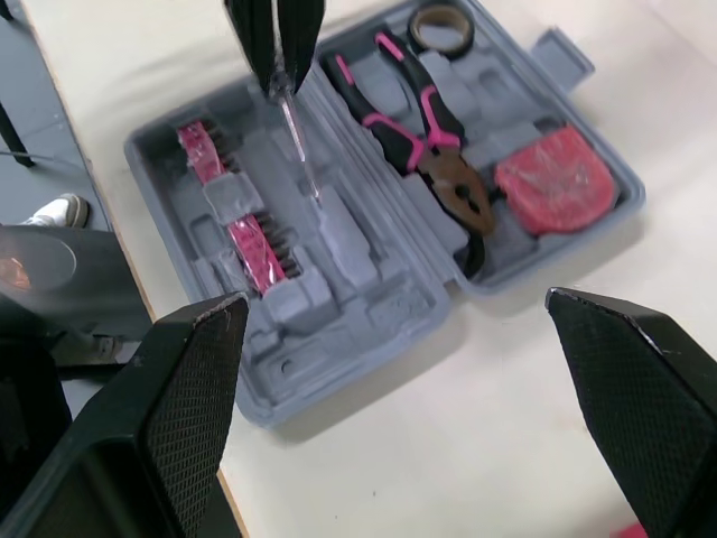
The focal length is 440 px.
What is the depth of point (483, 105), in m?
0.27
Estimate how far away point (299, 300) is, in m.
0.23
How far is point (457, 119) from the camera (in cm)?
26.1
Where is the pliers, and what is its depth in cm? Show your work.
Location: (456, 184)
Edge pixels: (385, 158), (452, 114)
Apparent size = sqrt((452 - 385)^2 + (158 - 114)^2) = 80 px
Real size: about 4.8 cm
Distance from the camera = focal length * real size / apparent size = 440 * 4.8 / 80 = 26.4 cm
